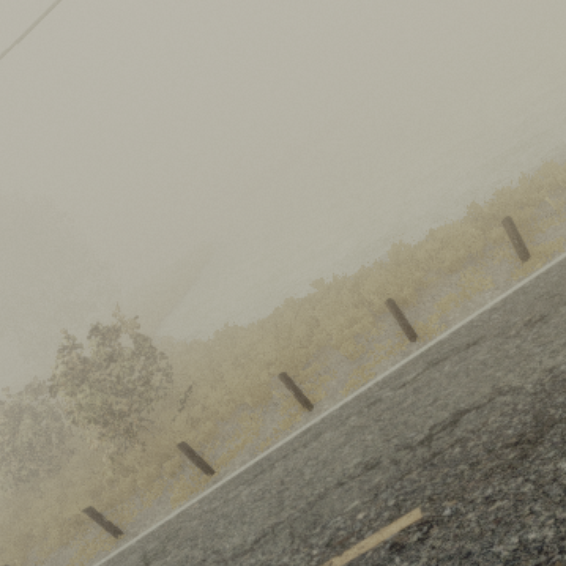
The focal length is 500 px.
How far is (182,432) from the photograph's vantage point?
13.1 m

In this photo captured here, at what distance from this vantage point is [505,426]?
5905 mm

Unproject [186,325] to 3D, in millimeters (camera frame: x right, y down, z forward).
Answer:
(-4912, 2394, 26735)

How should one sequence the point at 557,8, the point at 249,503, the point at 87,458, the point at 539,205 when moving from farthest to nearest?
1. the point at 557,8
2. the point at 87,458
3. the point at 539,205
4. the point at 249,503

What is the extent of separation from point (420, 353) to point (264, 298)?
1298 centimetres

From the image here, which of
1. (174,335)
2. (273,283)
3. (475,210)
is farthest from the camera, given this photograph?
(174,335)

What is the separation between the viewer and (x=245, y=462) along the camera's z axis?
989 cm

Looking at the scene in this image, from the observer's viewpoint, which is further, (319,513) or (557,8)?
(557,8)

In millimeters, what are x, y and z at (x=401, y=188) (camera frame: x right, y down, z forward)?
(5205, -3930, 22439)

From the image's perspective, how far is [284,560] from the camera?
20.9 ft

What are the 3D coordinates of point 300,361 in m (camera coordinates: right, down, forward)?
(0.44, 1.94, 11.95)

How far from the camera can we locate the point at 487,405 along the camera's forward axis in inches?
253

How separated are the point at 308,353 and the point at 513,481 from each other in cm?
735

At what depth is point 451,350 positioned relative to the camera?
8239 millimetres

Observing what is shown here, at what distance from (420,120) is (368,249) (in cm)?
2018

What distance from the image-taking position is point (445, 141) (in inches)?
970

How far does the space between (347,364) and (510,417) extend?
4.95 metres

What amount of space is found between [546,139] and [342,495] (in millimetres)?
13524

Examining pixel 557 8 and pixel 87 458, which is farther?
pixel 557 8

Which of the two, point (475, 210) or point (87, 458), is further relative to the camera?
point (87, 458)
